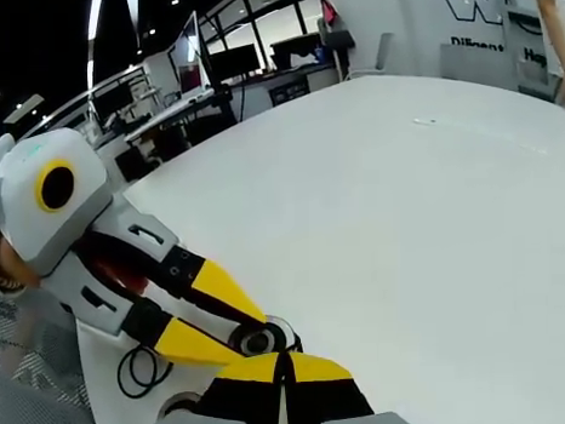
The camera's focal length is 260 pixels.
Of the spot at <252, 268> and the spot at <245, 89>, the camera is farther from the spot at <245, 89>.
Of the spot at <466, 160> and the spot at <184, 57>, the camera is farther from the spot at <184, 57>.
Of the spot at <340, 280> and the spot at <377, 227>, the camera is farther from the spot at <377, 227>.
Going straight from the spot at <466, 160> to the spot at <457, 39> covers 171.4 cm.
From the viewpoint of this photo, the spot at <457, 39> is 112.5 cm away.
As the crow flies, the spot at <377, 227> to the spot at <245, 89> is 191.8 cm.
